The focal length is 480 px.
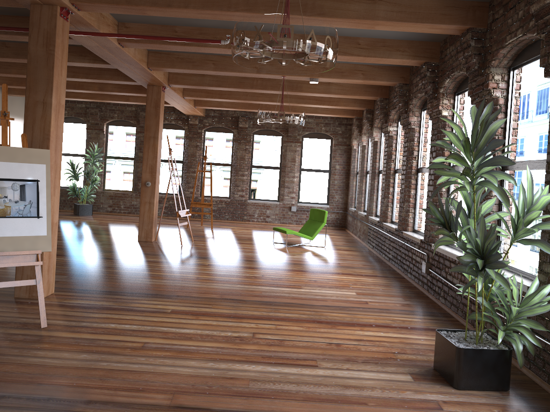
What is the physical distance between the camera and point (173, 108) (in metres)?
14.1

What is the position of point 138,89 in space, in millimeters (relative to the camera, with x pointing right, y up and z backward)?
(-3106, 2155, -10811)

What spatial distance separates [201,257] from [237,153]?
6.49m

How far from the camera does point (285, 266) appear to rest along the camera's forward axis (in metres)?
7.74

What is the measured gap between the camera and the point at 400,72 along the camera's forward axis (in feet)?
25.7

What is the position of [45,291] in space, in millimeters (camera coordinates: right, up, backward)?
(-2444, -1140, -5065)

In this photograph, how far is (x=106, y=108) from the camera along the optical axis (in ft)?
46.5

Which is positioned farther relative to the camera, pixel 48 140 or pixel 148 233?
pixel 148 233

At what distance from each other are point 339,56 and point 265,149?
8.08 meters

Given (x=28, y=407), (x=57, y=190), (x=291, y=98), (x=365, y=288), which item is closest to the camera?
(x=28, y=407)

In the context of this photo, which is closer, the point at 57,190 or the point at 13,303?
the point at 13,303

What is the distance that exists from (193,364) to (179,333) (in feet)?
2.26

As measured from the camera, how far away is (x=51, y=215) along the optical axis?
16.7 ft

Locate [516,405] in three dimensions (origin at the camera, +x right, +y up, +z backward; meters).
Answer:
(1.64, -1.51, -3.23)

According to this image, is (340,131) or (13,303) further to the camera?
(340,131)

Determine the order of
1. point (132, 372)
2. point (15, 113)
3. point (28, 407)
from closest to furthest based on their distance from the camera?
1. point (28, 407)
2. point (132, 372)
3. point (15, 113)

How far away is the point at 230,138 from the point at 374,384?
11490 millimetres

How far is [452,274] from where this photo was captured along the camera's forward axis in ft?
18.2

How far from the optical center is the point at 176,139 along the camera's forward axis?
1438 cm

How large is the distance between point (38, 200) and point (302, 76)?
189 inches

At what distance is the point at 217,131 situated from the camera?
14332mm

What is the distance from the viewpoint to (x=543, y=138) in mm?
4164

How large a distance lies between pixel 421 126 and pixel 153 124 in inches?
199
